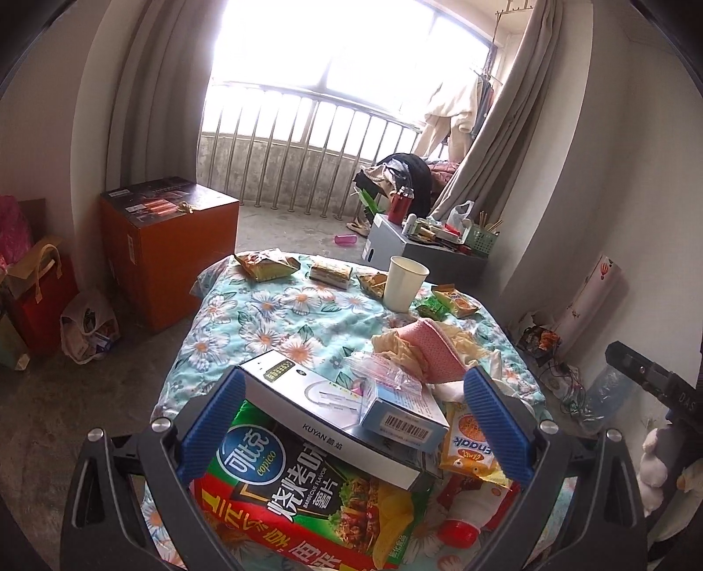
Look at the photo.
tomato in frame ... no
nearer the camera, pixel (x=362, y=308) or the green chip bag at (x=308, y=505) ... green chip bag at (x=308, y=505)
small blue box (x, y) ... (x=404, y=417)
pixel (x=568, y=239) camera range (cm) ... 124.5
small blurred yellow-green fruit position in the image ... not in the image
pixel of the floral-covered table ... (x=290, y=325)
